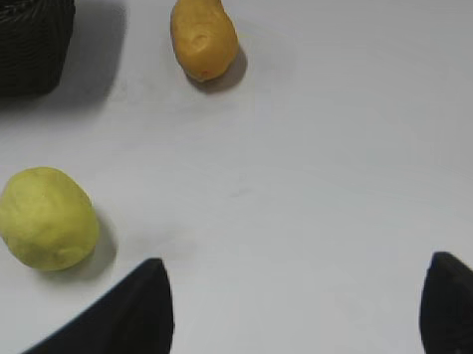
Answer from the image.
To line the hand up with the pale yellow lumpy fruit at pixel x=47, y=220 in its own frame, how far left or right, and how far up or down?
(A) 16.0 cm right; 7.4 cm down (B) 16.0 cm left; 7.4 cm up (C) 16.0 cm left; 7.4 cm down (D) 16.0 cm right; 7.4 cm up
(C) 16.0 cm left; 7.4 cm down
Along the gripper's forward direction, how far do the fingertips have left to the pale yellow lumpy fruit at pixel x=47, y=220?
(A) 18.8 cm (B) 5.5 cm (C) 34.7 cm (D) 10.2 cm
(A) 18.8 cm
